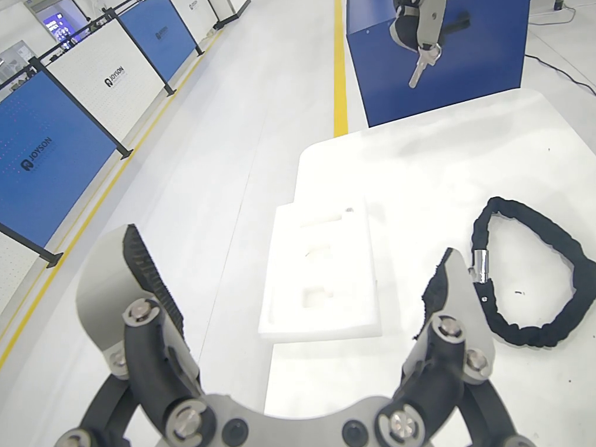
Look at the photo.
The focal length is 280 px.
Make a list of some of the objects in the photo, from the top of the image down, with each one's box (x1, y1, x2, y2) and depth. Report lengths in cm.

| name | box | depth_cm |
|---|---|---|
| display screen | [43, 12, 81, 43] | 433.1 |
| white partition panel | [48, 21, 164, 140] | 312.4 |
| white foam tray | [258, 198, 381, 342] | 49.0 |

